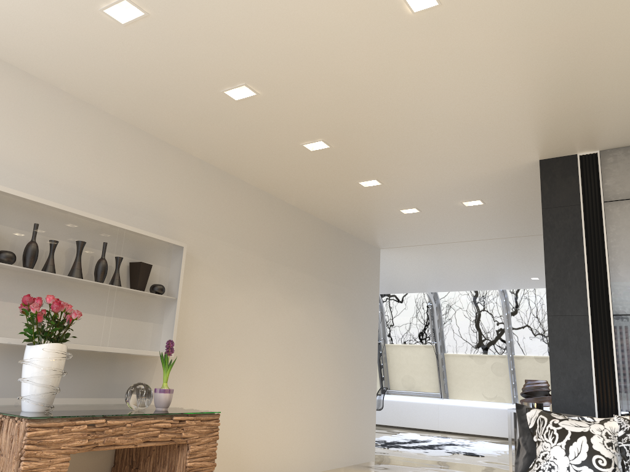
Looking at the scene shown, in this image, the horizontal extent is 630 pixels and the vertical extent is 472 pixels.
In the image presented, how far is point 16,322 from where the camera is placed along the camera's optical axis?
3.29 m

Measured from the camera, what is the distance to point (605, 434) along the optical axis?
325 cm

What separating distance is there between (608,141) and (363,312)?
3.98 m

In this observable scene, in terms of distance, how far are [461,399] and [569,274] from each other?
8.87m

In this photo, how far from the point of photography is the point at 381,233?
7.14 meters

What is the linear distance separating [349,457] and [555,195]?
13.5ft

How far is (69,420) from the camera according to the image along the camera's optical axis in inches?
114

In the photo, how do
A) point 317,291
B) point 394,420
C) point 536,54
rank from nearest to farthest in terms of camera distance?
point 536,54 → point 317,291 → point 394,420

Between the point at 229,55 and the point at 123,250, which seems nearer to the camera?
the point at 229,55

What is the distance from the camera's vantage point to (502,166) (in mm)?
4778

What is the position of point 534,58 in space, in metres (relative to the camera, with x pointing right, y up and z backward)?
(1.29, 1.04, -3.19)

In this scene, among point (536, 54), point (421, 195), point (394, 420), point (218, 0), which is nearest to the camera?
point (218, 0)

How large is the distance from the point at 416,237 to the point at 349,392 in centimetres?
219

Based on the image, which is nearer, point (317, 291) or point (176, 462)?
point (176, 462)

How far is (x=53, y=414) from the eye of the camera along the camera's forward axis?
291 cm

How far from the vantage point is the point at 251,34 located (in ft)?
10.3

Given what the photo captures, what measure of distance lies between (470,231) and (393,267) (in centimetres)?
251

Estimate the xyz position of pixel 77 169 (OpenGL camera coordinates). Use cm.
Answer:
(-171, 48, -392)

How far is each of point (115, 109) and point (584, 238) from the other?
12.3ft

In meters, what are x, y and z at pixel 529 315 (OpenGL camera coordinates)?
(4.55, -1.69, -11.57)

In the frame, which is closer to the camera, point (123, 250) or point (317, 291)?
point (123, 250)

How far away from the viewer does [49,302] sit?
3.16m

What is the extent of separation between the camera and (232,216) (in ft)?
17.4
